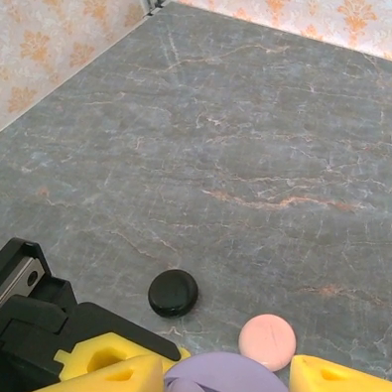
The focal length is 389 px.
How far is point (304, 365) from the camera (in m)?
0.083
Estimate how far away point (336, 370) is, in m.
0.081
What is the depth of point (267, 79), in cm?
55.4
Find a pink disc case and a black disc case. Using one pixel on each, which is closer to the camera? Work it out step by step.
Pink disc case: at (268, 340), depth ≈ 33.0 cm
Black disc case: at (173, 291), depth ≈ 37.2 cm
Compare the depths: 33.0 < 37.2
Closer to the camera: pink disc case
